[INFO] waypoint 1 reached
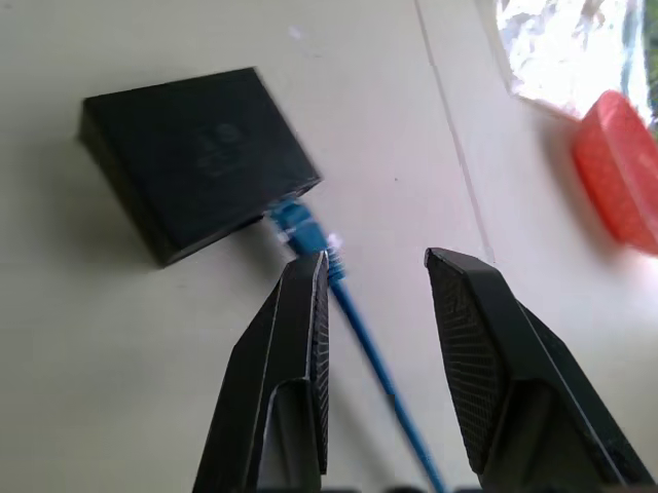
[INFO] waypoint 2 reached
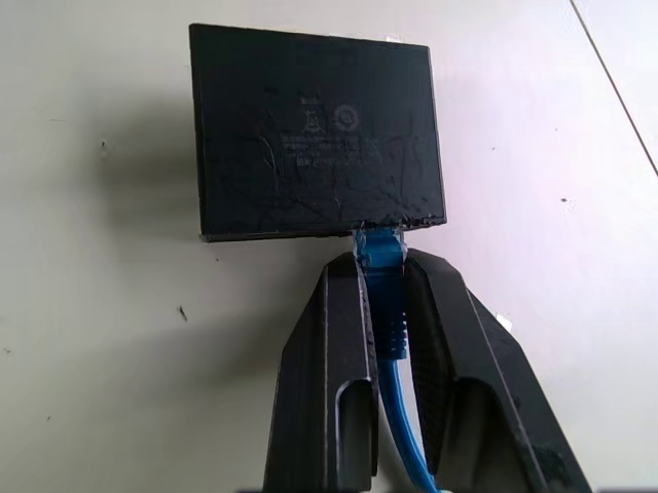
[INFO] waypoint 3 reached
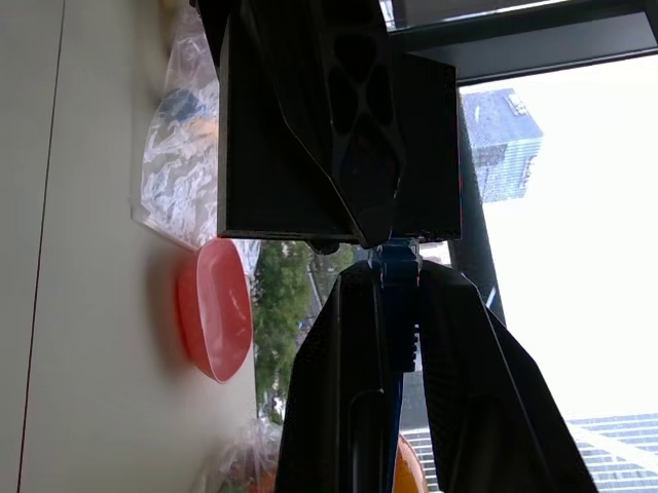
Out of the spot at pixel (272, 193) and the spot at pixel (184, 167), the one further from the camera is the spot at pixel (184, 167).
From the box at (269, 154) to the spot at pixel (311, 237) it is 22 mm.
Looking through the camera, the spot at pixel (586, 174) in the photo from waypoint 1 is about 341 mm away.
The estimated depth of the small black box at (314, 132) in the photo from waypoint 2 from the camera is 89 mm.
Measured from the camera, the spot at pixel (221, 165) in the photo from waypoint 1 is 121 mm away.
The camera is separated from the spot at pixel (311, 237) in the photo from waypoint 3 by 97 mm.
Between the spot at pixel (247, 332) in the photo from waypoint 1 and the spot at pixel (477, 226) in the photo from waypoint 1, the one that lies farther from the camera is the spot at pixel (477, 226) in the photo from waypoint 1.
